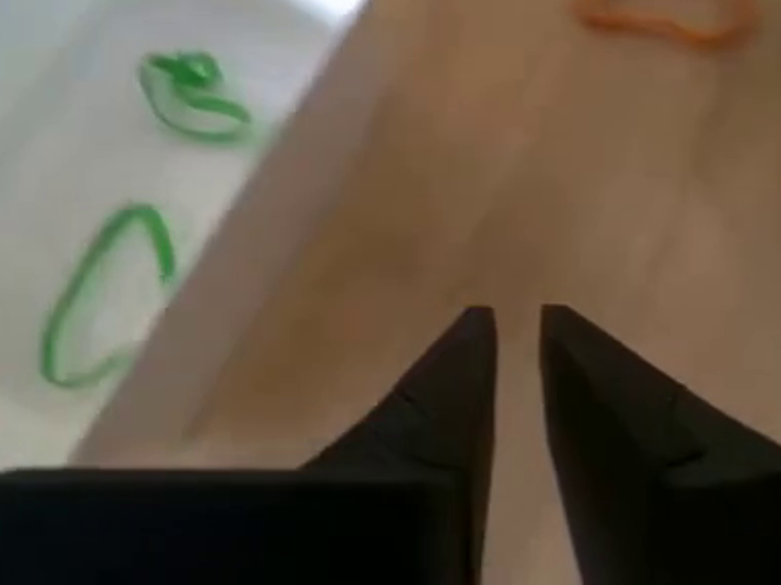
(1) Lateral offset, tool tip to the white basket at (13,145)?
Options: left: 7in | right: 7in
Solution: left: 7in
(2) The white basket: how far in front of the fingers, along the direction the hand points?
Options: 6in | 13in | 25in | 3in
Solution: 6in
